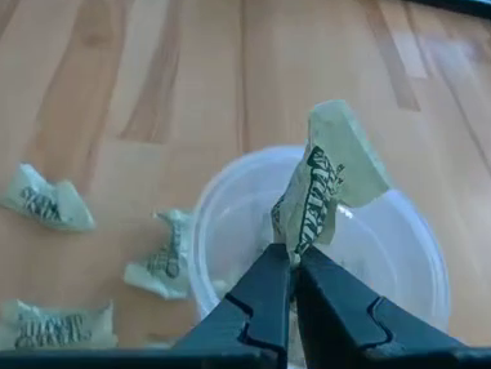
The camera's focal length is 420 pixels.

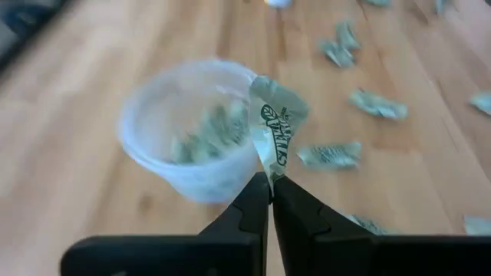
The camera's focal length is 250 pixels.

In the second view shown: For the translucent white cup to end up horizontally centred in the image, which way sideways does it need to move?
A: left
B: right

B

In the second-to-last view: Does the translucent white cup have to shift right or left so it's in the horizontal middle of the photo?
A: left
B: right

A

